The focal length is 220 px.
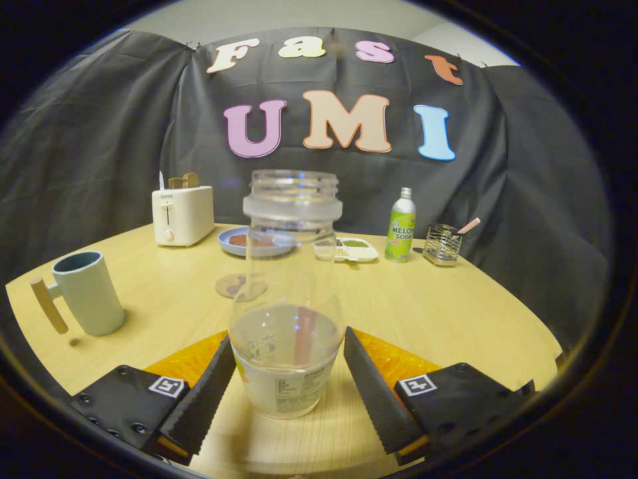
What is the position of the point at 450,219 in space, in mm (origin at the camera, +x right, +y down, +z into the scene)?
(541, -96, 768)

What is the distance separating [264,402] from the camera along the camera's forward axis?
9.8 centimetres

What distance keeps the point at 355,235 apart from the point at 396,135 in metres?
0.483

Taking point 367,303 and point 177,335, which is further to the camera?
point 367,303

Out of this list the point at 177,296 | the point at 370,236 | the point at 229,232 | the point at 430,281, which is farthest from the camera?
the point at 370,236

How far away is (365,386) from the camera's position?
84 millimetres

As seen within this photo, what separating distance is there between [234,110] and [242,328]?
1.031 meters

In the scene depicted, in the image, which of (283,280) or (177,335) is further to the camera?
(177,335)

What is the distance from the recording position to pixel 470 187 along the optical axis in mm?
712

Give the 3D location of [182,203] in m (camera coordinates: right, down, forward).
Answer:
(-0.329, -0.104, 0.449)

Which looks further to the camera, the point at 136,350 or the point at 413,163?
the point at 413,163

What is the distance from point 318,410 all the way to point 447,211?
87.0 cm

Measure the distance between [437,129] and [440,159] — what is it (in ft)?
0.498

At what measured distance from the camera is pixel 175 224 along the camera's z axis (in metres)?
0.457

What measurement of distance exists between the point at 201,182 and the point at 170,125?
18.02 inches

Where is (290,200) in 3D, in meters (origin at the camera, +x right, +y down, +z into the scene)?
(-0.010, -0.016, 0.077)

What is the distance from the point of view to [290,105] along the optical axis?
28.53 inches

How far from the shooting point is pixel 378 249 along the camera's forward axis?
56.9 centimetres

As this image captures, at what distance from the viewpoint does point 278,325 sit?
8.8cm

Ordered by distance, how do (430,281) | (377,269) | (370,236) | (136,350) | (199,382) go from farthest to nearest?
(370,236) > (377,269) > (430,281) > (136,350) > (199,382)

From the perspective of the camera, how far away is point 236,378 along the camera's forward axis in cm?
14.4

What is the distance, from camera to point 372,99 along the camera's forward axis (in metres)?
0.671

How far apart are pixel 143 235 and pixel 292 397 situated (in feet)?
2.438
